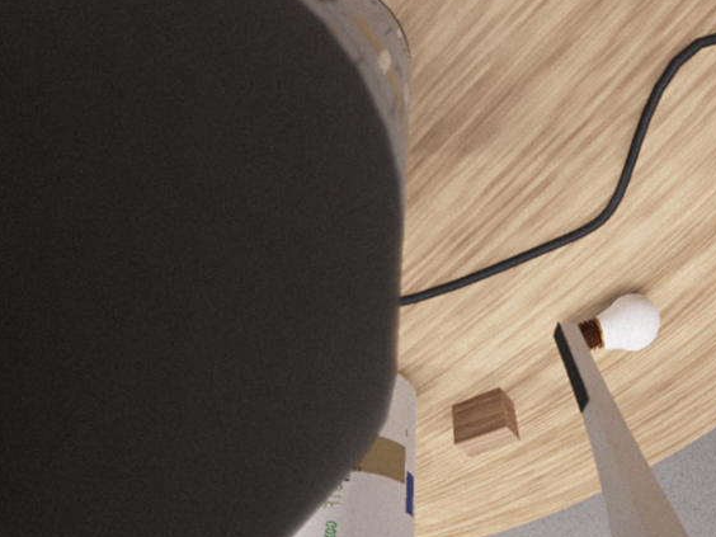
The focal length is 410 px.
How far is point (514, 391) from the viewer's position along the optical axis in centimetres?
23.7

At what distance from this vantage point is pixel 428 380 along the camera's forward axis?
0.777 feet

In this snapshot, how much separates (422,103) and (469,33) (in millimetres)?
32

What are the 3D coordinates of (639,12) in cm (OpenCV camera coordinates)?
(10.3, -9.6, 10.7)

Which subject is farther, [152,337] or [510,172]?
[510,172]

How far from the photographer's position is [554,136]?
144 mm

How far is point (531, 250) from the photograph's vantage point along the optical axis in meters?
0.173

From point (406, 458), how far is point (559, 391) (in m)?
0.114

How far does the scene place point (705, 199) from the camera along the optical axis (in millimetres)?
146

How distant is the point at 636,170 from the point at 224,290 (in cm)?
18.4

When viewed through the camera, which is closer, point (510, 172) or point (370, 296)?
point (370, 296)

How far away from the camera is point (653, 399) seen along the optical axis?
236 mm

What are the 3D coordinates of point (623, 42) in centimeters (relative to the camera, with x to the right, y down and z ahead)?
(9.8, -8.6, 11.6)

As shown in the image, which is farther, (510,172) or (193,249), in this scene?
(510,172)

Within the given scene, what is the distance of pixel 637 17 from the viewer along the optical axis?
109 millimetres

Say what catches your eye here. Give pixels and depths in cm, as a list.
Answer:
- block [485, 423]: 22.3 cm
- can [370, 499]: 16.3 cm
- bulb [622, 324]: 16.9 cm
- bottle [123, 254]: 1.4 cm

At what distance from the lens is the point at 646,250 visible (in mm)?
168

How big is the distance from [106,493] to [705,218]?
0.230 m
